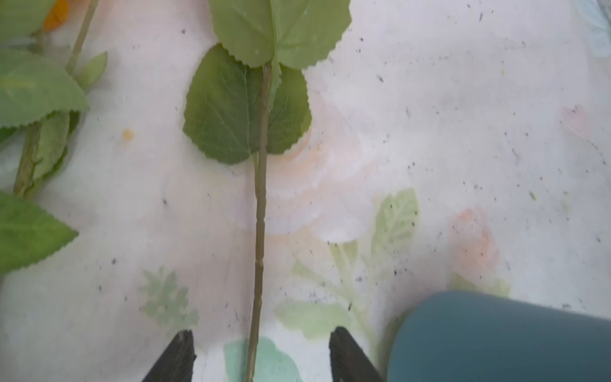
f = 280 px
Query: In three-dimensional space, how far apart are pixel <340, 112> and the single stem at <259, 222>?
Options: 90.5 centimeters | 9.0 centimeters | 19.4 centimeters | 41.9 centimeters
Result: 9.0 centimeters
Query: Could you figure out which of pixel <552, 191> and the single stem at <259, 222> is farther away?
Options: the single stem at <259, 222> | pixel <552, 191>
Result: pixel <552, 191>
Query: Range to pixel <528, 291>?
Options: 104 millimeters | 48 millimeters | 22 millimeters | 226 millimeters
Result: 226 millimeters
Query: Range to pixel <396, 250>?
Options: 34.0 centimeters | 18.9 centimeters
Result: 18.9 centimeters
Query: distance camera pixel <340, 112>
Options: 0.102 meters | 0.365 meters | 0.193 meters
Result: 0.193 meters
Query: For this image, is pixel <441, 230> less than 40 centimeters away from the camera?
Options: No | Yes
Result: Yes
